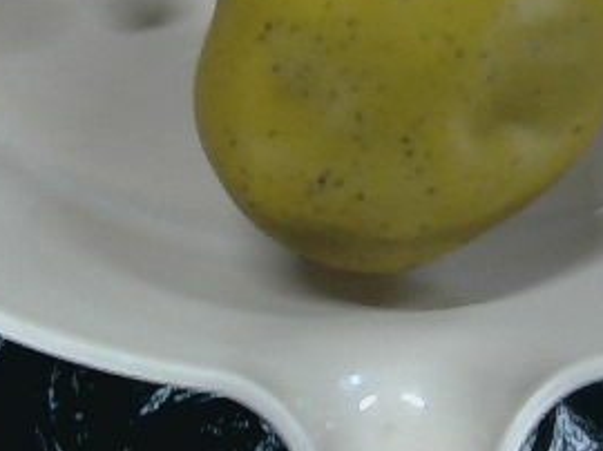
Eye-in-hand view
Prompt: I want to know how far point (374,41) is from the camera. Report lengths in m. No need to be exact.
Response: 0.17m

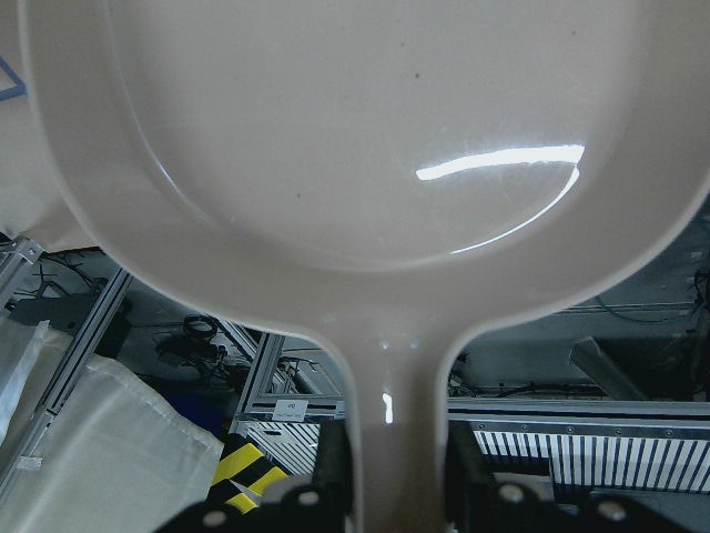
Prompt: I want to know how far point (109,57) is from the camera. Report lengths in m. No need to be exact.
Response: 0.20m

